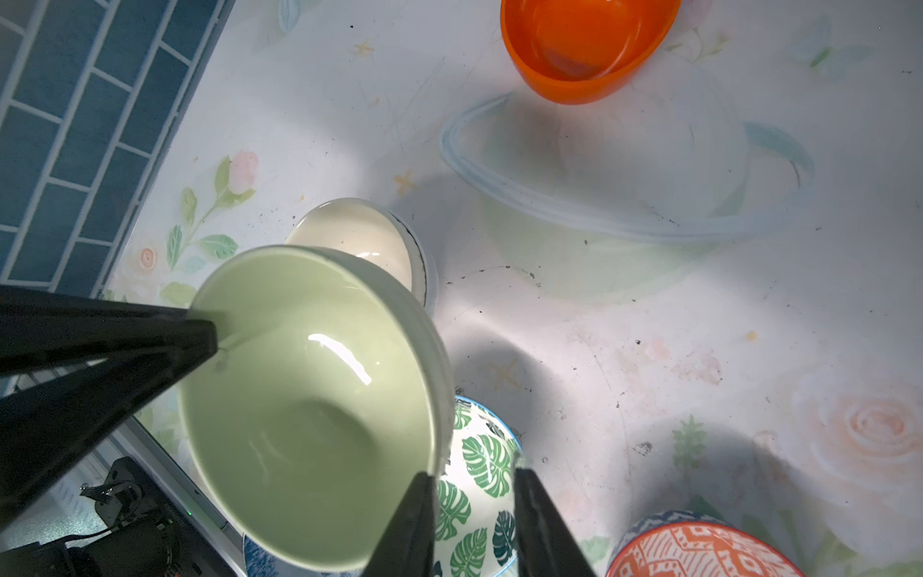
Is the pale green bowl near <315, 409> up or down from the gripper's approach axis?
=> Down.
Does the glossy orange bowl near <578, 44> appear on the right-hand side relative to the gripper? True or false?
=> True.
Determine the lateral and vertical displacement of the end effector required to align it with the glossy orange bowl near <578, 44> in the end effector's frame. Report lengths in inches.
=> Right: 3.5in and up: 5.6in.
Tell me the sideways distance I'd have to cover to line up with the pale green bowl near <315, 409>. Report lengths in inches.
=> Left: 2.8in.
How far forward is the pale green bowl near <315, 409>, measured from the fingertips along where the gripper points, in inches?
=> 2.1in.
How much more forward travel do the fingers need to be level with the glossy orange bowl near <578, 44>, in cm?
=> 25.5cm.
